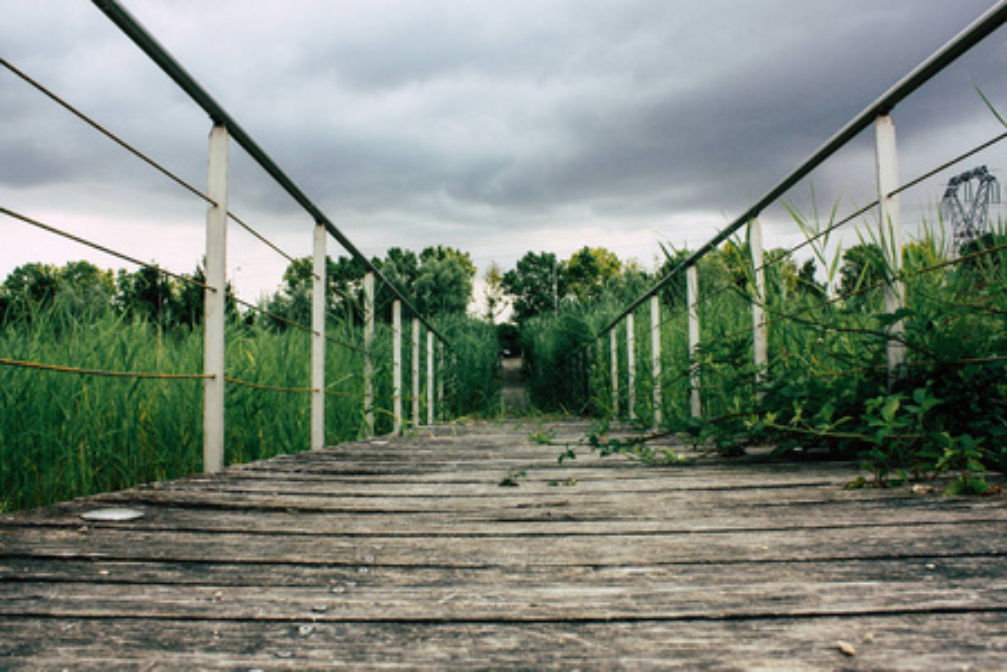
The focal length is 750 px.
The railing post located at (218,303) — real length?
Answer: Approx. 1.0 m
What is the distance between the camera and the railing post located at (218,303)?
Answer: Approx. 2.3 m
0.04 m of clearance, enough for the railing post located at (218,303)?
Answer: Nope
